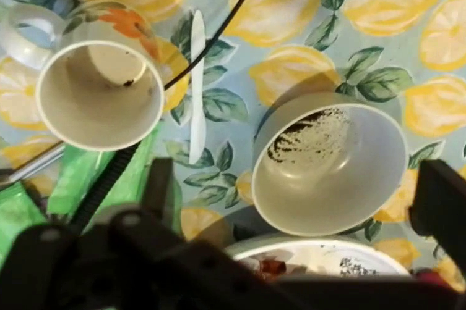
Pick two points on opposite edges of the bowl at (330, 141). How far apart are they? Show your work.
Real span ≈ 14.0 cm
Edges: (254, 163), (406, 163)
Span in pixels = 406 − 254 = 152 px
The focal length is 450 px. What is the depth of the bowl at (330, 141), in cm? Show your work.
Depth = focal length × real span ÷ span in pixels = 450 × 14.0 ÷ 152 = 41.4 cm
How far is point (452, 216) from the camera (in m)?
0.137
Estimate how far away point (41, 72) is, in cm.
28.7
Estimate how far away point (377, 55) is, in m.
0.429
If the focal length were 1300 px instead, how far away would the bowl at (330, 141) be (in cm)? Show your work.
Depth = focal length × real span ÷ span in pixels = 1300 × 14.0 ÷ 152 = 119.7 cm
